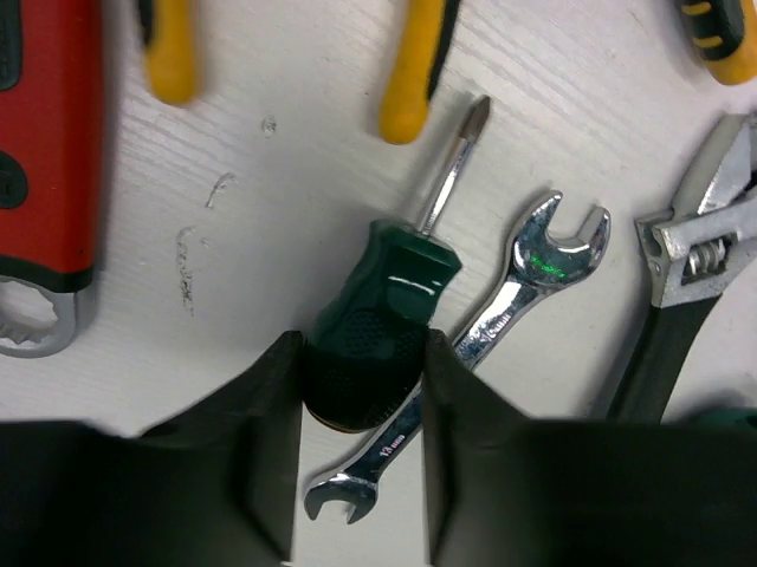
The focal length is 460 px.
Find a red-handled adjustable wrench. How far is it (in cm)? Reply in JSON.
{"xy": [51, 38], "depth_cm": 9.2}
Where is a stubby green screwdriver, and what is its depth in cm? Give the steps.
Position in the image: (367, 341)
Edges: (331, 426), (485, 97)
Apparent span = sqrt((485 - 331)^2 + (426 - 97)^2) = 363 px
Real span: about 10.0 cm
Distance = focal length * real span / apparent span = 460 * 10.0 / 363 = 12.7 cm
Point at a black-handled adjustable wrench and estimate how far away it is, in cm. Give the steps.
Position in the image: (698, 242)
Edges: (674, 386), (712, 131)
Apparent span = sqrt((712 - 674)^2 + (386 - 131)^2) = 258 px
Real span: about 8.7 cm
Distance = focal length * real span / apparent span = 460 * 8.7 / 258 = 15.5 cm
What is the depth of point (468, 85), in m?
0.121
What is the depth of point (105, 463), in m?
0.044
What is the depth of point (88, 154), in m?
0.107
